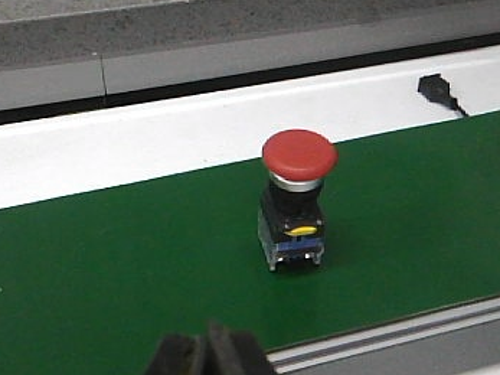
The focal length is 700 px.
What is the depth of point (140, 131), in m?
0.607
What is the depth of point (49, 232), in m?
0.426
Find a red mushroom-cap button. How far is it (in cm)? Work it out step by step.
Pixel: (297, 155)
Edges: (262, 155), (336, 155)
Apparent span = 336 − 262 = 74 px
Real span ≈ 3.6 cm
Depth = focal length × real span / apparent span = 700 × 3.6 / 74 = 34.1 cm
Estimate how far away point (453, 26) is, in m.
0.675
